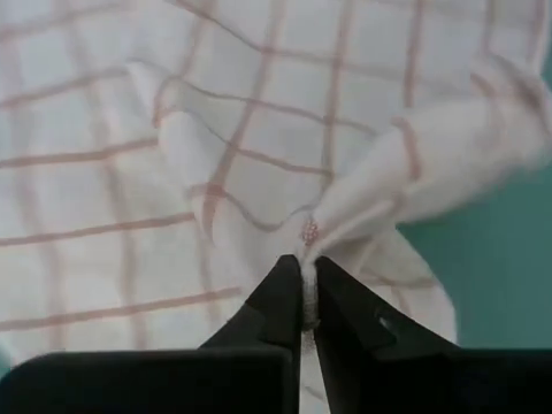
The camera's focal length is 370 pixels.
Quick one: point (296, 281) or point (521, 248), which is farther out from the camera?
point (521, 248)

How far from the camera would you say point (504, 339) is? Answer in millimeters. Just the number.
251

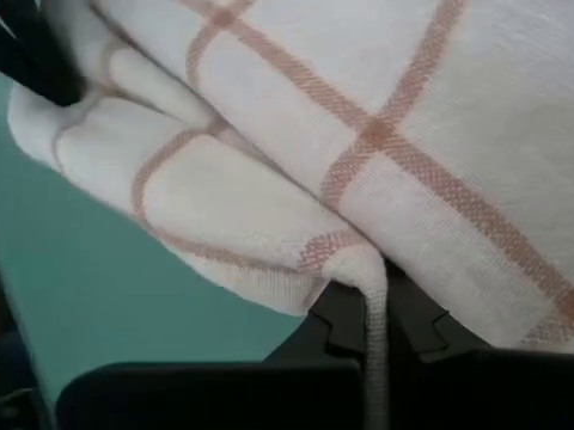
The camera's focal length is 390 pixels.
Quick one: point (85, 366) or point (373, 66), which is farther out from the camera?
point (85, 366)

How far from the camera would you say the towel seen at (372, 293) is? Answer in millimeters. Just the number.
85

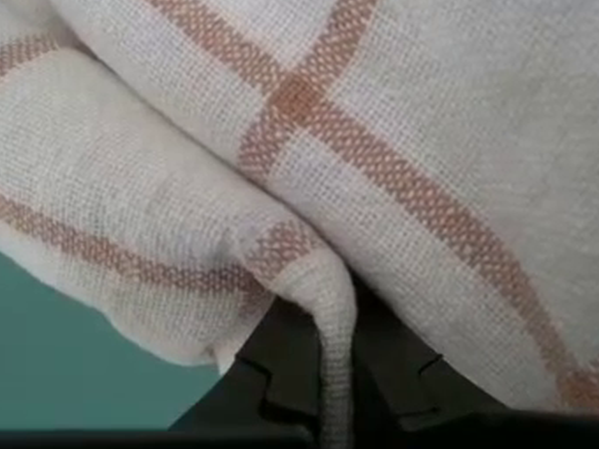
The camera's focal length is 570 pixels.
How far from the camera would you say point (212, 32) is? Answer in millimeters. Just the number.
100

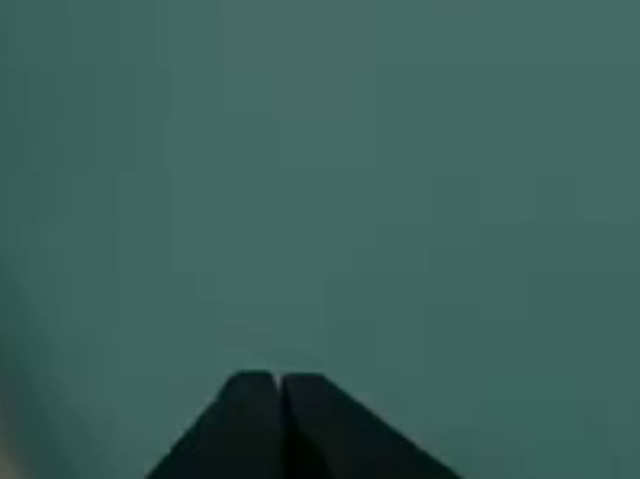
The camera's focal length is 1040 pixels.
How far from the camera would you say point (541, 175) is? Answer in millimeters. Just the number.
194

